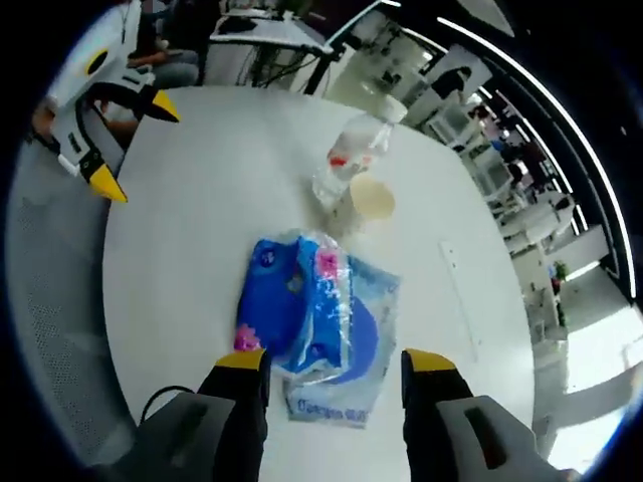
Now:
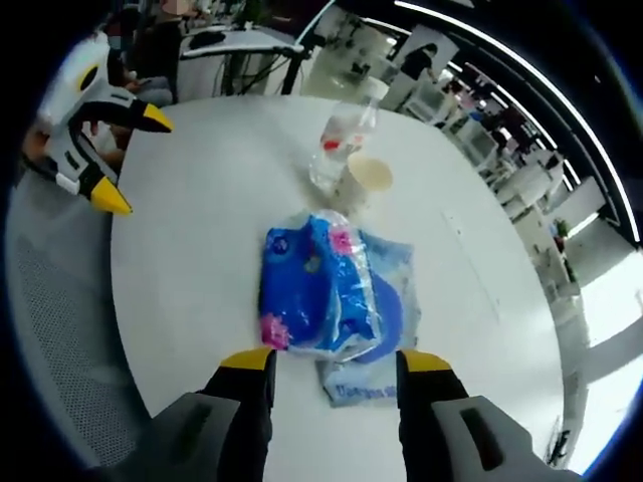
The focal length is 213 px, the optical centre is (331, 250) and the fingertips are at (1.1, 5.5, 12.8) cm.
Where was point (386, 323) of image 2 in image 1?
[356, 352]
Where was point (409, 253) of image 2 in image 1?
[395, 284]
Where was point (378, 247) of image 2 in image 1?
[366, 273]
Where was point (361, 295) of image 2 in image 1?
[337, 322]
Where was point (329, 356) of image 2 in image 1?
[292, 378]
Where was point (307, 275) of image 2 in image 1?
[289, 293]
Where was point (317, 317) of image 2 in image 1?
[290, 336]
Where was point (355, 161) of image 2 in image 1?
[359, 182]
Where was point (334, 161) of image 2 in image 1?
[337, 178]
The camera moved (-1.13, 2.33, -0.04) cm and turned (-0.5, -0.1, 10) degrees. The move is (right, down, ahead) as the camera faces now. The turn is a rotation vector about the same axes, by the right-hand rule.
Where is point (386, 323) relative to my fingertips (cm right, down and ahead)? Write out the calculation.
Same point in image 1: (356, 352)
Lens distortion: too large to triangulate
Depth ≈ 23.3 cm
Right of the camera ≈ 6.4 cm
Down from the camera ≈ 8.6 cm
From the fingertips = (right, down, depth) - fingertips = (6.4, 8.6, 23.3) - (1.1, 5.5, 12.8) = (5.3, 3.1, 10.5) cm
Is that point where the fingertips would close? no
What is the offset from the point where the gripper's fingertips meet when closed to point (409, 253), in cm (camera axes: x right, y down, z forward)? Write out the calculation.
Same point in image 1: (395, 284)
Lens distortion: too large to triangulate
Depth ≈ 28.3 cm
Right of the camera ≈ 10.8 cm
Down from the camera ≈ 0.5 cm
From the fingertips = (right, down, depth) - fingertips = (10.8, 0.5, 28.3) - (1.1, 5.5, 12.8) = (9.7, -5.0, 15.5) cm
Is that point where the fingertips would close? no
